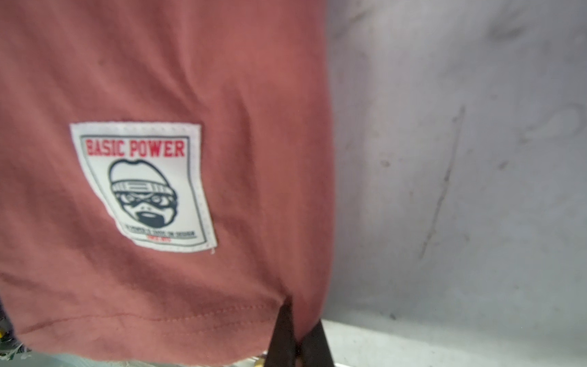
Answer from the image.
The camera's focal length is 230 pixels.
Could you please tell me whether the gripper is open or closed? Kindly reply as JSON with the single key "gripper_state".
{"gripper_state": "closed"}
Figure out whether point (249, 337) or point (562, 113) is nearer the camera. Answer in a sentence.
Out of point (562, 113) and point (249, 337), closest to the camera is point (562, 113).
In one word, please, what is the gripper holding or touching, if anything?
Fabric
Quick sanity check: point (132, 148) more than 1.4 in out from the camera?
yes
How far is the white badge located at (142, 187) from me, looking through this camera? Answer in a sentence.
Seen from the camera, the white badge located at (142, 187) lies at a depth of 2.7 in.
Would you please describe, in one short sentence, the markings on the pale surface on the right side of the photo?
The pale surface has thin dark scratches and faint smudges.
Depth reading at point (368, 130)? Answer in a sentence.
The depth of point (368, 130) is 2.2 in.
